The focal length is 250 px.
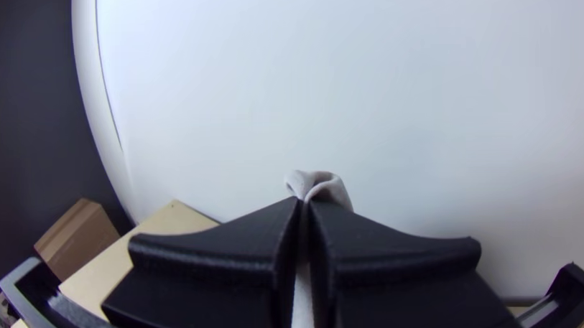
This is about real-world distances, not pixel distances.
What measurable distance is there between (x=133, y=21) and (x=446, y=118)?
72.2 centimetres

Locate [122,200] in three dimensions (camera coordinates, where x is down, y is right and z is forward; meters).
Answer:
(0.258, -1.059, 1.271)

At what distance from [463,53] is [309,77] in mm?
206

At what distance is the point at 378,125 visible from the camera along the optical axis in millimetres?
308

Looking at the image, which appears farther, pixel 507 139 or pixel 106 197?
pixel 106 197

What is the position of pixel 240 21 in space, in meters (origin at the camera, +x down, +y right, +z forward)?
(-0.218, -0.083, 0.331)

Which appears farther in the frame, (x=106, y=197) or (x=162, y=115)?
(x=106, y=197)

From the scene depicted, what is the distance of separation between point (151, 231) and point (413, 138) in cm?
64.1

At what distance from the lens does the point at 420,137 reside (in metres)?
0.29

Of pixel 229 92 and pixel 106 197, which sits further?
pixel 106 197

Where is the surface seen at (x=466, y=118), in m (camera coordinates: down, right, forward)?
(-0.051, 0.212, 0.242)

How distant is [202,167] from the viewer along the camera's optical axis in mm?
554

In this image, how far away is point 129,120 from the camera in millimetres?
690

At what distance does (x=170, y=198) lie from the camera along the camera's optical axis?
29.42 inches

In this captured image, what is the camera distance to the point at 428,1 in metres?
0.20

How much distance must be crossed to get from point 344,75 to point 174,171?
551 millimetres

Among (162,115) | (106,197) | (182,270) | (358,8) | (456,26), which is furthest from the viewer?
(106,197)

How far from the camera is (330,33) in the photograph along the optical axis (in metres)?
0.28

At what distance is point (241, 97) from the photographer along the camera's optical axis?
399 millimetres

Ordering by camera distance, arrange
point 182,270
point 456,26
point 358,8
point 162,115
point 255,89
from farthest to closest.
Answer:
point 162,115 > point 255,89 > point 358,8 > point 456,26 > point 182,270

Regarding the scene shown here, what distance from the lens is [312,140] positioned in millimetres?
370

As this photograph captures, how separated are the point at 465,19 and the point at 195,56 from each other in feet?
1.45
